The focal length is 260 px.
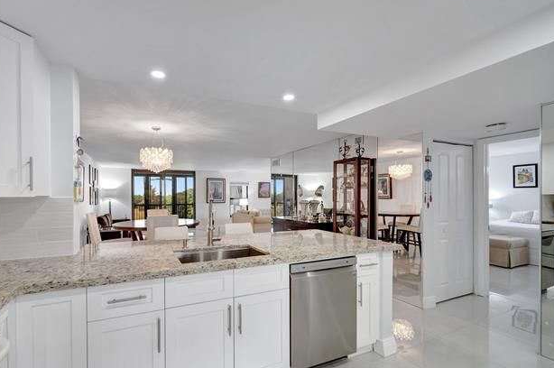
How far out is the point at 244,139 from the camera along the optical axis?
4.97 meters

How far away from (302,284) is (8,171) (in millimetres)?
1976

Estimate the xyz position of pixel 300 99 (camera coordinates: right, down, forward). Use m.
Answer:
(0.20, -0.82, 2.69)

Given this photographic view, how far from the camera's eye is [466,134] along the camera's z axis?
3631 mm

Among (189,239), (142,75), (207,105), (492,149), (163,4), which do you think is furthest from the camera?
(492,149)

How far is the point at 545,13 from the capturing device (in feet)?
5.09

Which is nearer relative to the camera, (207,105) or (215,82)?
(215,82)

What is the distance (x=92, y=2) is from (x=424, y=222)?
3.76 metres

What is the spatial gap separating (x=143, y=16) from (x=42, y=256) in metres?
1.68

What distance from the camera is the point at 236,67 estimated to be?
1.95m

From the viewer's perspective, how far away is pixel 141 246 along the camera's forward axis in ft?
6.85

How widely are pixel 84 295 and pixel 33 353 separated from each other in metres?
0.34

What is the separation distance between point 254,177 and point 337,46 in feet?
30.7

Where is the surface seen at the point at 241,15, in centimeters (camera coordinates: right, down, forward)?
(-20, -88, 141)

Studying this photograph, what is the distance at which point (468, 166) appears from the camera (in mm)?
3967

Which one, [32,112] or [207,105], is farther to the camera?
[207,105]

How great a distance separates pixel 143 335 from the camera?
4.56 ft

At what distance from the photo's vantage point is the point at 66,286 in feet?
3.99

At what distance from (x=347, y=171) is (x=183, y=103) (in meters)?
2.78

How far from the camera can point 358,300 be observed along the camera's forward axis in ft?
7.37

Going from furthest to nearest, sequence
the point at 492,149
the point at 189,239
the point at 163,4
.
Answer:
the point at 492,149 → the point at 189,239 → the point at 163,4

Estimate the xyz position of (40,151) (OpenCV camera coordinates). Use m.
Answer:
(-1.55, -0.22, 1.55)

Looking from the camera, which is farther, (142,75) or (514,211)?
(514,211)
